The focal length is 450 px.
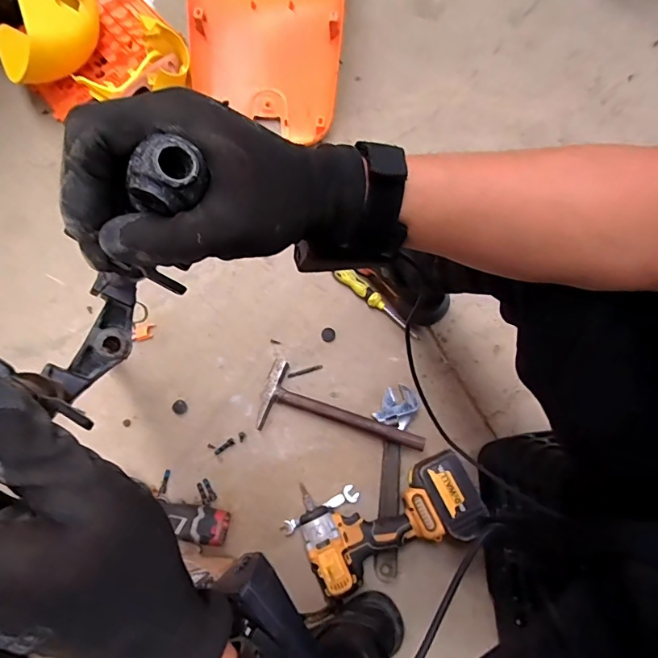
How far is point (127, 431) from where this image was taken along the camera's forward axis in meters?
0.769

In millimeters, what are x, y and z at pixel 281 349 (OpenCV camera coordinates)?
(-83, 36, 792)

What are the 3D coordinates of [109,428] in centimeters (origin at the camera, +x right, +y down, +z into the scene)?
(-37.6, 17.0, 76.9)

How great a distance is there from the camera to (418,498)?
65.9 cm

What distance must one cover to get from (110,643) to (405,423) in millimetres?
606

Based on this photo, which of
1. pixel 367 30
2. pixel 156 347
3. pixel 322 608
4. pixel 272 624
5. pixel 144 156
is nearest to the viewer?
pixel 144 156

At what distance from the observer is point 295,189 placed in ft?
0.727

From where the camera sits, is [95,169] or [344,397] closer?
[95,169]

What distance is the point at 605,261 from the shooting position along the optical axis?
270 millimetres

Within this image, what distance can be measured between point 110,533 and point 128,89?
918mm

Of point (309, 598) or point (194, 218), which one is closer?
point (194, 218)

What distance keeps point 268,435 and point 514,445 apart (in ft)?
1.259

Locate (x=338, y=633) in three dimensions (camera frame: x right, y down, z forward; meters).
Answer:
(0.011, 0.352, 0.519)

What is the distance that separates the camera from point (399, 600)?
67.2 cm

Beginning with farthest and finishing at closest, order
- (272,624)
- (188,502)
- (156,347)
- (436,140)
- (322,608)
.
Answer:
(436,140) > (156,347) > (188,502) > (322,608) > (272,624)

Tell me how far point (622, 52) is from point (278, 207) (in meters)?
1.157

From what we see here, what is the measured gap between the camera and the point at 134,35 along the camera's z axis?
101.1 centimetres

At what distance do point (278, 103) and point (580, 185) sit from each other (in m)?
0.825

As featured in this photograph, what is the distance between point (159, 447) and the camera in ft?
2.478

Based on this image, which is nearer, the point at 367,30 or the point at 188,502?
the point at 188,502

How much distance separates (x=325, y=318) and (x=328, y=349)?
0.057 meters

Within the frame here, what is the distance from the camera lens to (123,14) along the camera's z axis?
103.9cm

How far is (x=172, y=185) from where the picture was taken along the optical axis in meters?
0.187
